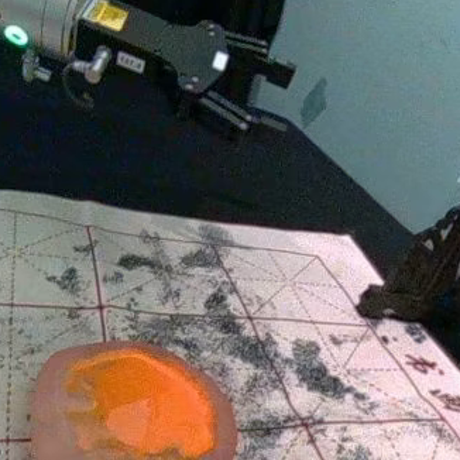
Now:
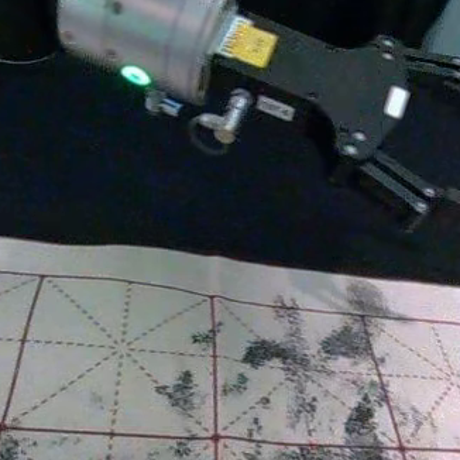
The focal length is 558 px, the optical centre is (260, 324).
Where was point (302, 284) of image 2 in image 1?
[163, 224]
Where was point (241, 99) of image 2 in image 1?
[104, 52]
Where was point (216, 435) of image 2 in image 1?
[101, 305]
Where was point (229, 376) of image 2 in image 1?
[107, 272]
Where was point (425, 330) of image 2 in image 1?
[263, 255]
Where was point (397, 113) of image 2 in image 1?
[221, 67]
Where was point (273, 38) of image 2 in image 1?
[125, 13]
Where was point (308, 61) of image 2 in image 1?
[153, 30]
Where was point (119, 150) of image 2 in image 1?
out of view
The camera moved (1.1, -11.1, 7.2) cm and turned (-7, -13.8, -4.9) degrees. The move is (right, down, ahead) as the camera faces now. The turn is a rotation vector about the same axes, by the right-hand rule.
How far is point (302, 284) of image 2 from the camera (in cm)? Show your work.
Match in image 1: (163, 224)
Lens distortion: small
With the camera's turn undone = (163, 224) rotated by (7, 13.8, 4.9) degrees = (310, 151)
Parallax in y = 151 - 284 = -133 px
Pixels from centre = 151 - 324 = -173 px
Depth = (focal length · move down - pixels from centre · move ahead) / parallax = (558 · (-11.1) - (-173) · 7.2) / (-133) = (-6193.8 - (-1245.6)) / (-133) = -4948.2 / (-133) = 37.2 cm
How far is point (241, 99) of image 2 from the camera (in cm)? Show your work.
Match in image 1: (104, 52)
Lens distortion: small
With the camera's turn undone = (104, 52) rotated by (7, 13.8, 4.9) degrees = (264, -35)
Parallax in y = -35 - 99 = -134 px
Pixels from centre = -35 - 324 = -359 px
Depth = (focal length · move down - pixels from centre · move ahead) / parallax = (558 · (-11.1) - (-359) · 7.2) / (-134) = (-6193.8 - (-2584.8)) / (-134) = -3609 / (-134) = 26.9 cm
